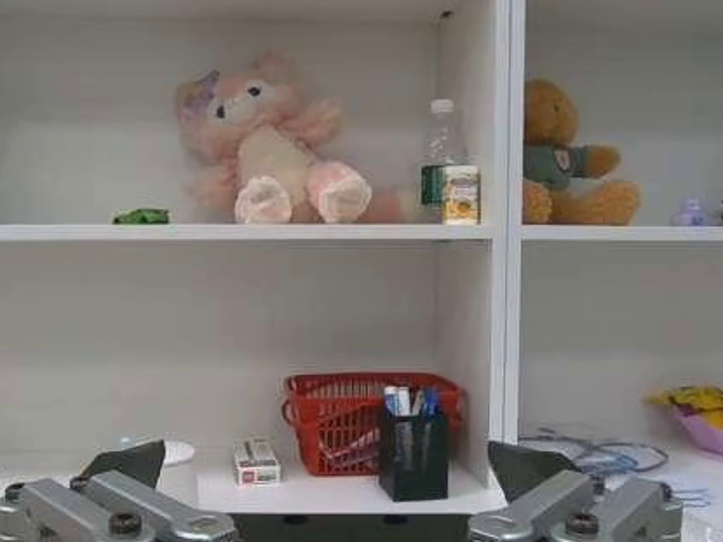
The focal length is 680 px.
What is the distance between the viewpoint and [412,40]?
1109mm

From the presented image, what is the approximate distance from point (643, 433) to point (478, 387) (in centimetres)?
43.0

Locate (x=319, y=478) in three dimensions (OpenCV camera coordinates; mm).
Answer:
(-58, 287, 931)

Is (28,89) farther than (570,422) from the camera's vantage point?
No

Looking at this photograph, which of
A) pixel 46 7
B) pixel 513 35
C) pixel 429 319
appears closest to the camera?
pixel 513 35

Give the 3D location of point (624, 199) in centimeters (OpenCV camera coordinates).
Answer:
(35.2, -9.5, 96.0)

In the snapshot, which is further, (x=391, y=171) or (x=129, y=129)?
(x=391, y=171)

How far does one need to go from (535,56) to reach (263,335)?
2.069ft

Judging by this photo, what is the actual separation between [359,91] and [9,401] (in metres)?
0.73

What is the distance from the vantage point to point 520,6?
89.2cm

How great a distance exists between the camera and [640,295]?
1.20m

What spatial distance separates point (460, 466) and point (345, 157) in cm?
50.3

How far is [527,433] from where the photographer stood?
3.649 ft

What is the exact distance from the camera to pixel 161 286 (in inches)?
41.07

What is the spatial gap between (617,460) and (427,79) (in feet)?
2.09

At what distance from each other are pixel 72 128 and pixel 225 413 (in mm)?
503

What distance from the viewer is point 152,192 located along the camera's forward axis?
103.7 centimetres

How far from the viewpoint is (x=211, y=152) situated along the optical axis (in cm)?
99.5

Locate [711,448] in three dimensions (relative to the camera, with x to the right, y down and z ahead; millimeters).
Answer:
(537, 276, 1092)

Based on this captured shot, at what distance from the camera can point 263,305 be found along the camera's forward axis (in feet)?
3.53

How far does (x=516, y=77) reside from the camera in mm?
894

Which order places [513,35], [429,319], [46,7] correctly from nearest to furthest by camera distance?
[513,35] < [46,7] < [429,319]

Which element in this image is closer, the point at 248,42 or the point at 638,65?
the point at 248,42
